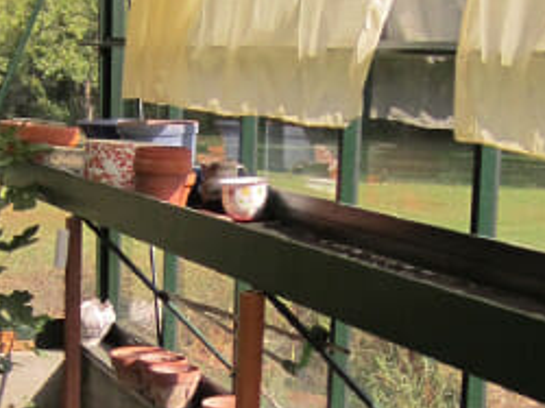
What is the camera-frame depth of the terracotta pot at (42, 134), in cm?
585.5
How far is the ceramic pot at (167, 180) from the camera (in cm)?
460.2
